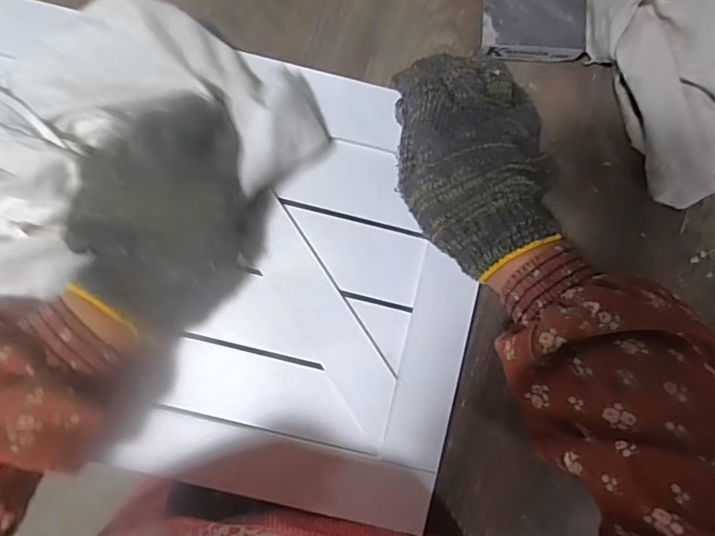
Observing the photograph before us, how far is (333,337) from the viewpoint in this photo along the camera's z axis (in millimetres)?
331

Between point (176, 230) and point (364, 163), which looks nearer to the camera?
point (176, 230)

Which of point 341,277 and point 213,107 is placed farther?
point 341,277

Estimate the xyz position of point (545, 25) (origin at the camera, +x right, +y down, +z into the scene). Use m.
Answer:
(0.122, -0.157, 0.319)

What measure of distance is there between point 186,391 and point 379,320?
5.11 inches

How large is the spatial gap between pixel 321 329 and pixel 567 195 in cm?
19.2

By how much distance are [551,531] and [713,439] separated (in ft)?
0.512

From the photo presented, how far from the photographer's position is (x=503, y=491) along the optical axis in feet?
1.135

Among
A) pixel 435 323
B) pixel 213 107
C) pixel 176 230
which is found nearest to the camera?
pixel 176 230

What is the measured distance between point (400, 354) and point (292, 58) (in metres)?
0.212

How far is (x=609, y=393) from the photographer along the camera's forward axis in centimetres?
25.0

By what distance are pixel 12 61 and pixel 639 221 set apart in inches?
16.42

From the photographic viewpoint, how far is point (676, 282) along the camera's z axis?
0.350m

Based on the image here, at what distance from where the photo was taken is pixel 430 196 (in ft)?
0.947

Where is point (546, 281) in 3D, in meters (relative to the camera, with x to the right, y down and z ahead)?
(0.102, 0.007, 0.273)

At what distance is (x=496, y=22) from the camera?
12.63 inches

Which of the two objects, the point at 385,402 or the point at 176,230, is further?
the point at 385,402

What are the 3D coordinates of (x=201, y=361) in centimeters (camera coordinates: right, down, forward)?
(-9.9, 5.9, 32.9)

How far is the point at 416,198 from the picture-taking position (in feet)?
0.977

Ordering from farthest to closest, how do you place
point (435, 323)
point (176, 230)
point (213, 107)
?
point (435, 323)
point (213, 107)
point (176, 230)

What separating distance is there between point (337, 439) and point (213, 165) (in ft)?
0.607

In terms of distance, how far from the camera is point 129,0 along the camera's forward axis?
0.300 metres

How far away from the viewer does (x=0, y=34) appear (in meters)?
0.307
